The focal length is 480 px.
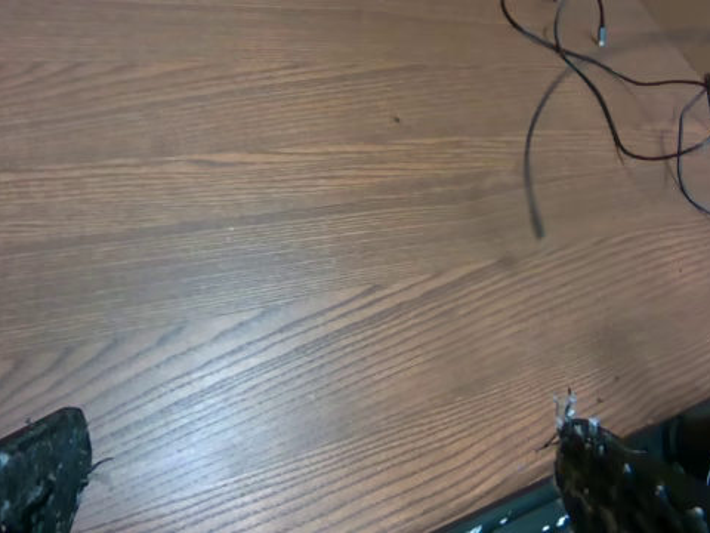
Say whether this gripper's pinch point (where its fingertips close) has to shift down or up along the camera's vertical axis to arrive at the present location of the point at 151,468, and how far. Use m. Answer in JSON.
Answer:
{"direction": "down", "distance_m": 0.105}

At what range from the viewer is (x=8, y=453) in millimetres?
69

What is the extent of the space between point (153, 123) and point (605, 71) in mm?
704

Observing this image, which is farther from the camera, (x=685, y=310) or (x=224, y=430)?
(x=685, y=310)

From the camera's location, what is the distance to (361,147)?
52.6 cm

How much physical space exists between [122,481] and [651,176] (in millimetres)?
741

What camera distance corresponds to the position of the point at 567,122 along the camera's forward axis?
2.240 feet

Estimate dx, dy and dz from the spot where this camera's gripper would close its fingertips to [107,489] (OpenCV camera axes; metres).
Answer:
(-0.159, 0.114, 0.213)

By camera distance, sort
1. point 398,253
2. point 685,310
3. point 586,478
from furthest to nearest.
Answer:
point 685,310 > point 398,253 > point 586,478

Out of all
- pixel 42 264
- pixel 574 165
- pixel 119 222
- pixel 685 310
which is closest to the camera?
pixel 42 264

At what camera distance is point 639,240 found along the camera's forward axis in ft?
2.039

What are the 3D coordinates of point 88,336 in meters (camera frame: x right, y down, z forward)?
(-0.198, 0.052, 0.345)

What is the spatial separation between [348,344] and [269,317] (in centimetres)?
7.2

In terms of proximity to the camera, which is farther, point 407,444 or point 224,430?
point 407,444

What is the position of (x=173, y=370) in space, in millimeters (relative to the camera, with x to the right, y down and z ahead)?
(-137, 79, 356)

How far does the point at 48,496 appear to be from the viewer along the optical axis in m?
0.079

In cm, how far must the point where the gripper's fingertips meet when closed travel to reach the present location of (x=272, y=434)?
28.8

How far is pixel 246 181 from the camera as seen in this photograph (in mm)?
454

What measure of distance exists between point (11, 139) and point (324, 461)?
372 millimetres

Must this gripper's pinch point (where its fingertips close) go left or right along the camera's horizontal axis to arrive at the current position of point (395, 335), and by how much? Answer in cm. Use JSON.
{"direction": "right", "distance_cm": 4.2}

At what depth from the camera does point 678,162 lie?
2.411ft

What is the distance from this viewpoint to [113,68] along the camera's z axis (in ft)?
1.504

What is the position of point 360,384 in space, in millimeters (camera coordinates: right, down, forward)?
(4, 99, 404)

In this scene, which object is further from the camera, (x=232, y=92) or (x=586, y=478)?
(x=232, y=92)

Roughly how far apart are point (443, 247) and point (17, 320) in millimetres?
380

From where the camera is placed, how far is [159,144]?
43.8 cm

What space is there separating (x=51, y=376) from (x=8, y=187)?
0.163 meters
